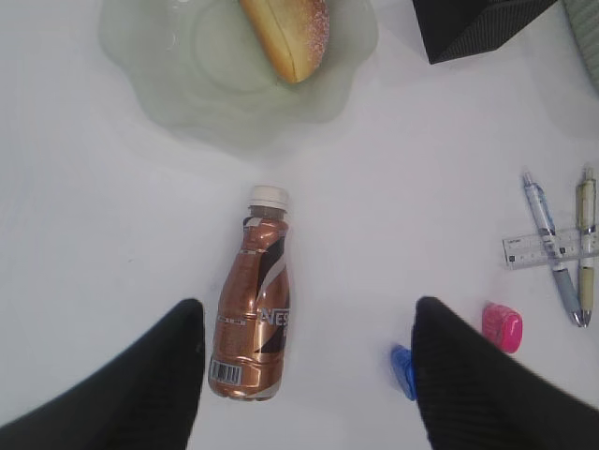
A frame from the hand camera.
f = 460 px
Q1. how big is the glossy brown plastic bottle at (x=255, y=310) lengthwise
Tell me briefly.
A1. Along its longest axis, the glossy brown plastic bottle at (x=255, y=310) measures 16.2 centimeters.

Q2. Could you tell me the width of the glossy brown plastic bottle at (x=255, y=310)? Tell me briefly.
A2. The width across the glossy brown plastic bottle at (x=255, y=310) works out to 5.3 centimeters.

